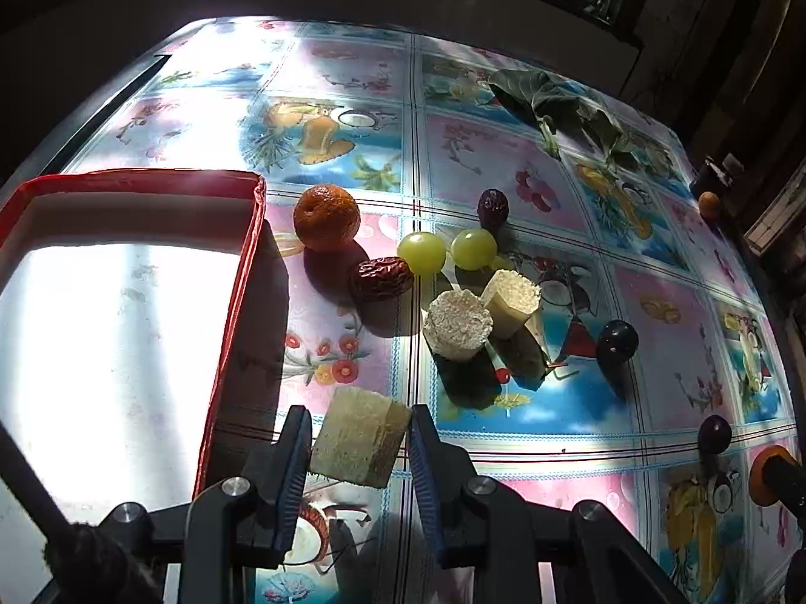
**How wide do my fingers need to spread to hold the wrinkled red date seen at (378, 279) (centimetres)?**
About 2 centimetres across.

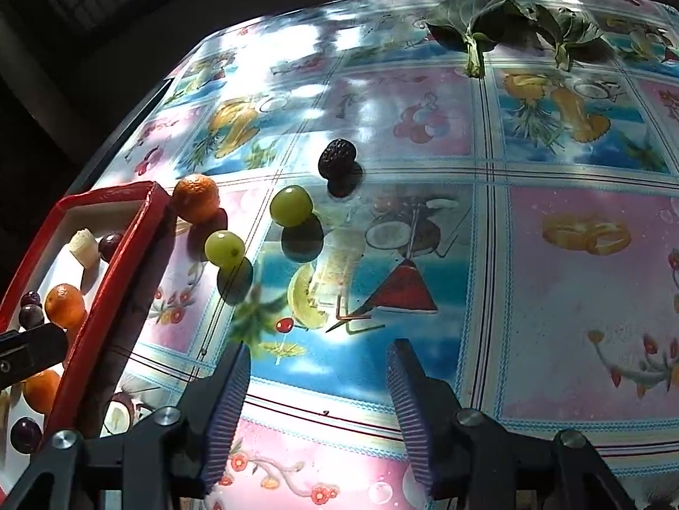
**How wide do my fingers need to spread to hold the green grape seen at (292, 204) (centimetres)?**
About 3 centimetres across.

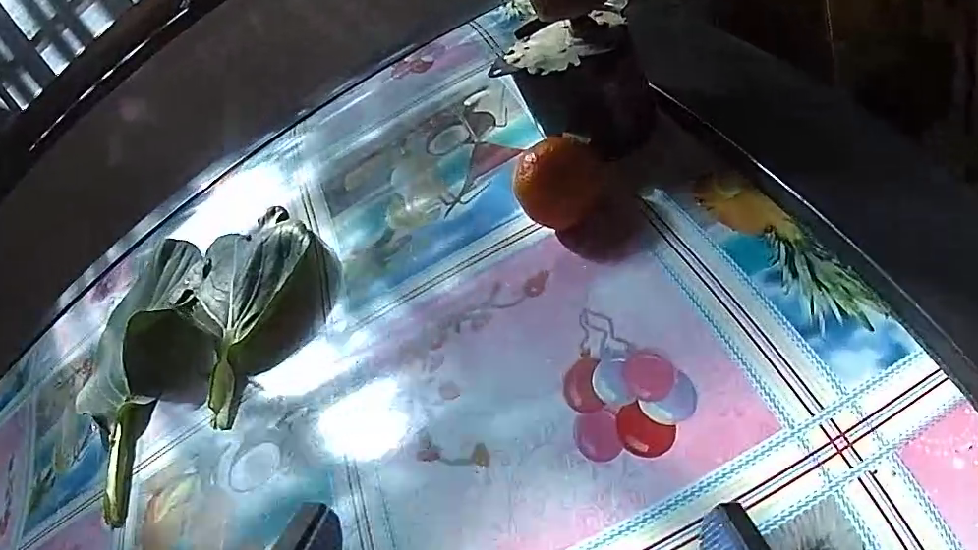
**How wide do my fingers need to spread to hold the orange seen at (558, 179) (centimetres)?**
About 4 centimetres across.

